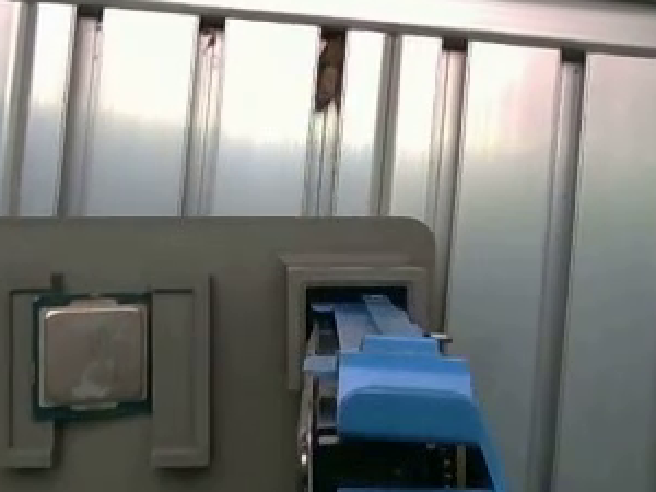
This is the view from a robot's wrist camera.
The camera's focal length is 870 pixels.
Point (226, 425) appears at a camera distance of 27.5 centimetres.
Behind point (455, 462), at a greater camera distance, sits point (263, 309), by 15.7 centimetres.
Measured from the camera, point (29, 206) is 27.9 centimetres away.
The distance separating point (88, 44) and point (455, 462) is roughly 21.4 centimetres.
The distance of point (226, 425) from point (29, 206) is about 9.5 centimetres.
